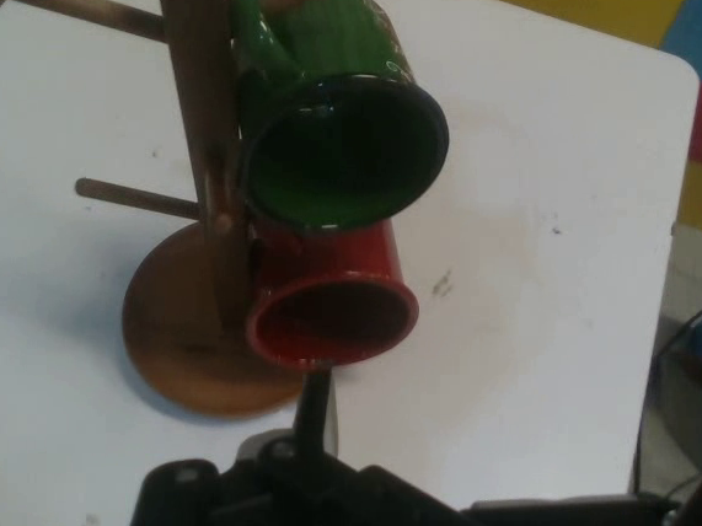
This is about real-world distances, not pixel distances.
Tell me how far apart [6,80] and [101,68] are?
0.074 metres

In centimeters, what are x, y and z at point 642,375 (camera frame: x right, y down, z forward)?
(20.4, 7.9, 52.2)

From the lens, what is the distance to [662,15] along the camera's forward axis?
0.942 meters

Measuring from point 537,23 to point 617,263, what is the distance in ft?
0.835

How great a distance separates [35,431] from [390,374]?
23.0cm

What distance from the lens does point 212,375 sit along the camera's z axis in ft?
1.592

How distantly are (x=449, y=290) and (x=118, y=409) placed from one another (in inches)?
9.50

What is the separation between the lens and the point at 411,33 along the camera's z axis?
26.41 inches

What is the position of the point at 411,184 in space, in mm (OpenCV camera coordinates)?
(28, -36, 339)

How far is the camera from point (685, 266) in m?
1.199

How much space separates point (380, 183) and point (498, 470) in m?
0.231

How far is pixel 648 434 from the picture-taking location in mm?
1055

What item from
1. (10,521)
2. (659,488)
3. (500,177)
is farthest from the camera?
(659,488)

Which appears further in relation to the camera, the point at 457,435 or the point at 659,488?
the point at 659,488

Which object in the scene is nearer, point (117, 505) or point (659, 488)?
point (117, 505)

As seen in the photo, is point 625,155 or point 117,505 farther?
point 625,155

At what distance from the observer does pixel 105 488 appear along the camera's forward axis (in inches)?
18.14

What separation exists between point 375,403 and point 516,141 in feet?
0.853

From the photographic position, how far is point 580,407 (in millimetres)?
507

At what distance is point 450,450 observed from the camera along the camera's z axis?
0.487 meters

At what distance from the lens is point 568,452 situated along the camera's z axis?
19.33 inches

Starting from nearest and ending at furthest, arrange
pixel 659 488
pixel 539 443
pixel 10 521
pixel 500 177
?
1. pixel 10 521
2. pixel 539 443
3. pixel 500 177
4. pixel 659 488

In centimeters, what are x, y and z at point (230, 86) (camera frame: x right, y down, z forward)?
(-4.9, -7.2, 30.2)
